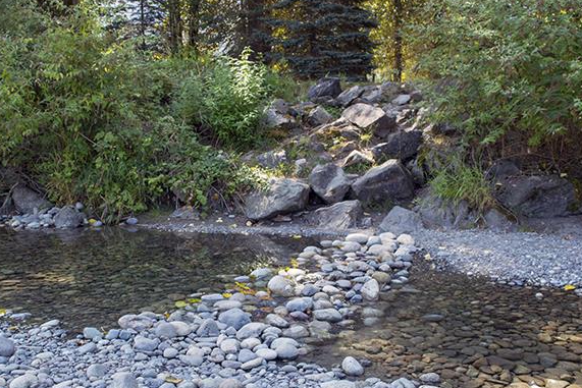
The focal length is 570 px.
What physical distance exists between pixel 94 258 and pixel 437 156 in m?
4.63

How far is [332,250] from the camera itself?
6427mm

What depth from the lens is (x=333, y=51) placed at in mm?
12754

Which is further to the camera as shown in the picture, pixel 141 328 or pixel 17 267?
pixel 17 267

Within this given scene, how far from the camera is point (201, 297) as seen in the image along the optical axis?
4.90 m

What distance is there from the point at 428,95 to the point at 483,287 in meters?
3.19

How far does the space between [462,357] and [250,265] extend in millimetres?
2785

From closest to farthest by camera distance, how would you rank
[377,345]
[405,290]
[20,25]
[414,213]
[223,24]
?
[377,345] → [405,290] → [414,213] → [20,25] → [223,24]

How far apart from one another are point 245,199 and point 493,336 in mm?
4758

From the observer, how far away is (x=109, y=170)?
841 cm

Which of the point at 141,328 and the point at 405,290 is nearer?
the point at 141,328

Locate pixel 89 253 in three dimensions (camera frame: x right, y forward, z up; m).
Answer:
(-2.39, 6.62, -0.70)

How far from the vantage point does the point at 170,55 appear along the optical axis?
11918 mm

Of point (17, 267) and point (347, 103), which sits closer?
point (17, 267)

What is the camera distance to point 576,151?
7.01m

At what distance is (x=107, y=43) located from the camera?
8503 millimetres

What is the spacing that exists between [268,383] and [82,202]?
20.5 ft

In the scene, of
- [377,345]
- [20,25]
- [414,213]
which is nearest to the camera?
[377,345]

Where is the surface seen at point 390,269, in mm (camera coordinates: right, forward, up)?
(989, 5698, -750)

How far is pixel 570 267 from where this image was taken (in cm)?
545

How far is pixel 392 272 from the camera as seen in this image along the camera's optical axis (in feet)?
18.4

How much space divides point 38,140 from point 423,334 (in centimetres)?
680

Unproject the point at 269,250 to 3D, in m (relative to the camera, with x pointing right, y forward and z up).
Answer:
(-0.25, 6.67, -0.66)
